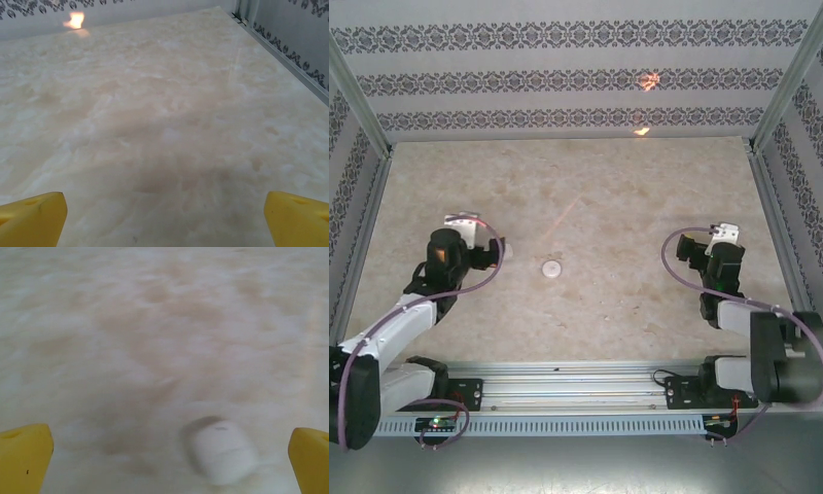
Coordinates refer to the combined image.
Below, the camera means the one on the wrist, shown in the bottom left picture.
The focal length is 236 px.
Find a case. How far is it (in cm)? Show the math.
Location: (224, 451)
Endpoints: (199, 469), (246, 436)
Apparent size = √((246 - 199)² + (469 - 436)²) = 57 px
Physical size ≈ 4.9 cm
Depth = focal length · physical size / apparent size = 236 · 4.9 / 57 = 20.3 cm
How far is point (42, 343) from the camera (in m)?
0.278
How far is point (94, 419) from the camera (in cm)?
22.3
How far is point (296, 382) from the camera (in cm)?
24.7
